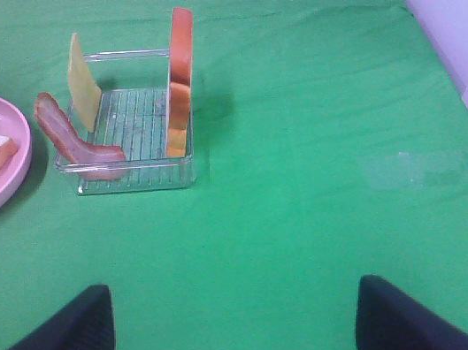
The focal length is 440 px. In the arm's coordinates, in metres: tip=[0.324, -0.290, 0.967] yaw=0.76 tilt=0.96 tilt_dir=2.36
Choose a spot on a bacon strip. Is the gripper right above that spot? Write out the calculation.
Bacon strip: pixel (50, 117)
Going straight down, the gripper lands: below the picture
Error right in the picture ≈ -0.169 m
Error up in the picture ≈ 0.258 m
Picture right, in the arm's axes = (cos(yaw), sin(yaw)) = (cos(0.76), sin(0.76)) = (0.725, 0.689)
Picture up, in the arm's axes = (-sin(yaw), cos(yaw)) = (-0.689, 0.725)
Move = error right × picture right + error up × picture up = -0.169 × (0.725, 0.689) + 0.258 × (-0.689, 0.725) = (-0.300, 0.071) m
Goal = tip + move = (0.324, -0.290) + (-0.300, 0.071) = (0.024, -0.219) m
Length of the move = √((-0.300)² + 0.071²) = 0.308 m
Lined up (within 0.02 m)? 0.308 ≥ 0.02, so no
